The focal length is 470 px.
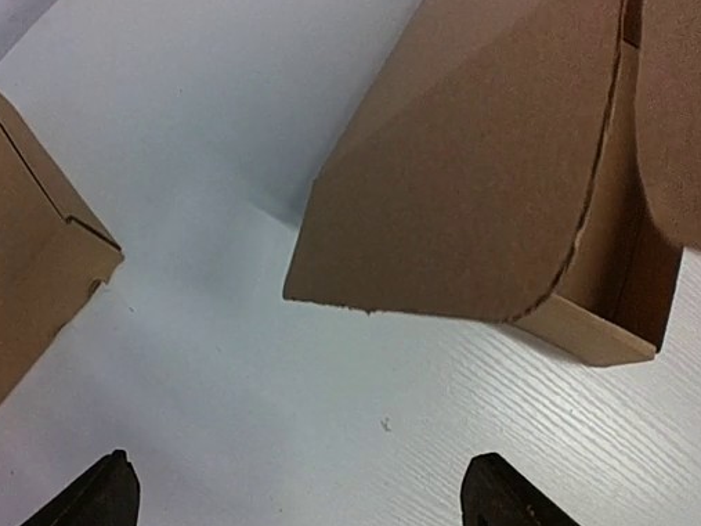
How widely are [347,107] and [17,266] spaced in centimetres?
22.6

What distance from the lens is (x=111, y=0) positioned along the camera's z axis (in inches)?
13.21

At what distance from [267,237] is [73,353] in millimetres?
147

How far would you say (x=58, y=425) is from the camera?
24.9cm

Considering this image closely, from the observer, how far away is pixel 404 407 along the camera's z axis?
0.831ft

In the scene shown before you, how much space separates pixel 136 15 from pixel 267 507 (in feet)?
1.253

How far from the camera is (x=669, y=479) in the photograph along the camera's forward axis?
23.7cm

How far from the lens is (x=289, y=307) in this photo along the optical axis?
26.8cm

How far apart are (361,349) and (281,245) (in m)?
0.077

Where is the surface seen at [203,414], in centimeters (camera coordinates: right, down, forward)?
(-8.3, 8.8, 25.3)

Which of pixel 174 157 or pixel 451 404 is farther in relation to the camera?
pixel 174 157

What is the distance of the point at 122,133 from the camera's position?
0.299 meters

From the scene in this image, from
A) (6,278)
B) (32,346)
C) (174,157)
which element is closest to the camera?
(6,278)

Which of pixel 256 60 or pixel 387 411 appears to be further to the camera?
pixel 256 60

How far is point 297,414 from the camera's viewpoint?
0.253m

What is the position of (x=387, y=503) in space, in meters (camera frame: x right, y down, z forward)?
(0.023, 0.134, 0.240)

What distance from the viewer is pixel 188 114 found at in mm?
301

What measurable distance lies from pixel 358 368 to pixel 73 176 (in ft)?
0.777

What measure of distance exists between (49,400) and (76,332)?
0.051 metres

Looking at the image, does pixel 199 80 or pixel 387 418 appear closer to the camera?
pixel 387 418

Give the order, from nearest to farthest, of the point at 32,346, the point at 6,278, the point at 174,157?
the point at 6,278
the point at 32,346
the point at 174,157

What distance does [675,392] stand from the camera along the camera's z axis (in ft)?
0.823

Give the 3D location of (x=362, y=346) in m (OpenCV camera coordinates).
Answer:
(0.007, 0.047, 0.262)
